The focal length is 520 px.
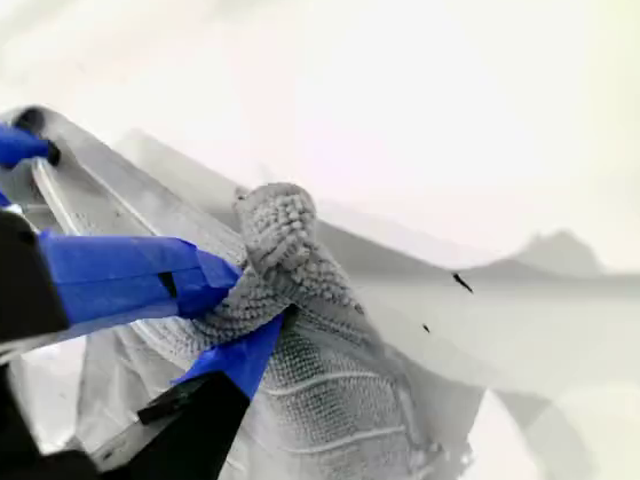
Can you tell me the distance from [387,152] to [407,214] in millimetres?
24

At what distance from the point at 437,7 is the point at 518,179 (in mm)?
63

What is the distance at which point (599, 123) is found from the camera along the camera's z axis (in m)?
0.152

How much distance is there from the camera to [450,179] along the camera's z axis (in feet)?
0.593

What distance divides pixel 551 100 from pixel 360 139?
2.59 inches

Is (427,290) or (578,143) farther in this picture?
(427,290)

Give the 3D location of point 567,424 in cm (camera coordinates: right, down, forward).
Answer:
(7.9, 5.9, 16.6)

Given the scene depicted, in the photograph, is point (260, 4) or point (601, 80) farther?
point (260, 4)

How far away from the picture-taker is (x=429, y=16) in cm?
17.6

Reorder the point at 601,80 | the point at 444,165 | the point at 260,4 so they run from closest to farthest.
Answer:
1. the point at 601,80
2. the point at 444,165
3. the point at 260,4

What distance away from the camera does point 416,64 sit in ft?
0.591

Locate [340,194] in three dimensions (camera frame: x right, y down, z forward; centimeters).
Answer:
(0.8, -1.8, 20.1)

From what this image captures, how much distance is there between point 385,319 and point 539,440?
2.59 inches

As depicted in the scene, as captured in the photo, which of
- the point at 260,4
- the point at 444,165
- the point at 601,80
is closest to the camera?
the point at 601,80

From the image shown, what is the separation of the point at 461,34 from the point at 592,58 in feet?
0.134

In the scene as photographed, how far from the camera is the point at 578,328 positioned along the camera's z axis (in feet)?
0.530

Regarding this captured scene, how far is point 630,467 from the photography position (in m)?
0.155

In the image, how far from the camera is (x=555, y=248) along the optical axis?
0.163 meters

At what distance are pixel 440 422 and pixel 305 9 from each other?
165mm

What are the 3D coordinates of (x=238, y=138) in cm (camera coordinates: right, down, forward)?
(-3.5, -4.4, 22.6)

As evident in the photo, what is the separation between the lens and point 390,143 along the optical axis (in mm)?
188

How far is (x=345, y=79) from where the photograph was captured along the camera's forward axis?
197mm

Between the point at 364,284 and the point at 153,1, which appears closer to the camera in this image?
the point at 364,284
